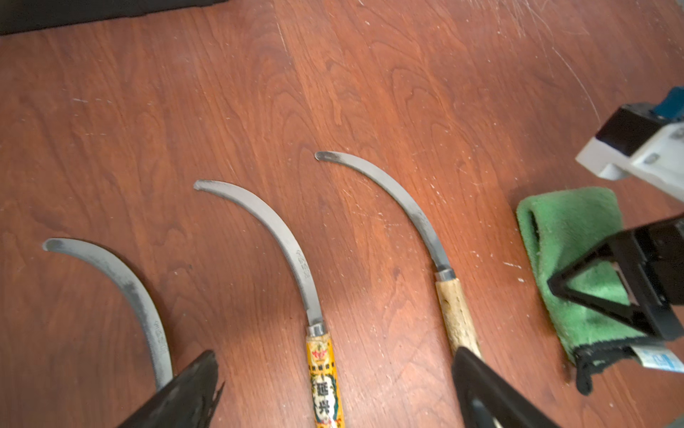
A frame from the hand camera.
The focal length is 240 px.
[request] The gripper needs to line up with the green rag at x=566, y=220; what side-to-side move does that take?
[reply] Roughly 22.4 centimetres to the right for the green rag at x=566, y=220.
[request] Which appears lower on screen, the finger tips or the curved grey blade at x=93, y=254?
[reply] The finger tips are lower in the image.
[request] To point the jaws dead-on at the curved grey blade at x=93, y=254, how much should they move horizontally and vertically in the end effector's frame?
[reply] In the end effector's frame, pointing the fingers straight at the curved grey blade at x=93, y=254 calls for a shift of 20.2 centimetres to the left and 2.6 centimetres down.
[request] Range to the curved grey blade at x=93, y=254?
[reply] The curved grey blade at x=93, y=254 sits about 20.0 centimetres away.
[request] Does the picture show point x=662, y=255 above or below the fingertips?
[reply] Point x=662, y=255 appears above the fingertips in the picture.
